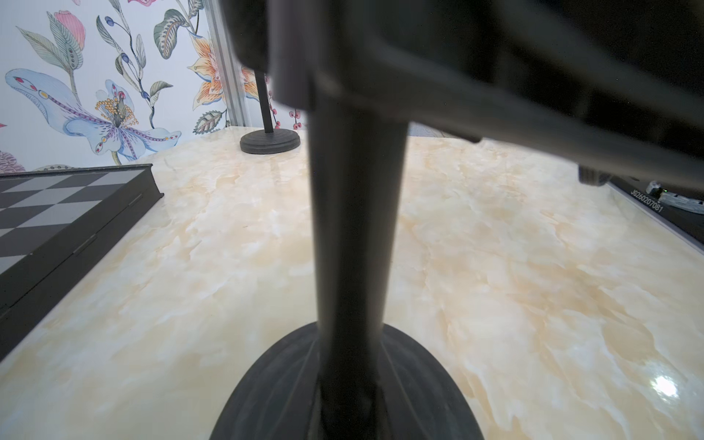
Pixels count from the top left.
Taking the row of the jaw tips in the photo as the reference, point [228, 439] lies below it.
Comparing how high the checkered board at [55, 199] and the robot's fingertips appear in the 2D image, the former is higher.
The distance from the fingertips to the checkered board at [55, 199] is 29.8 centimeters.
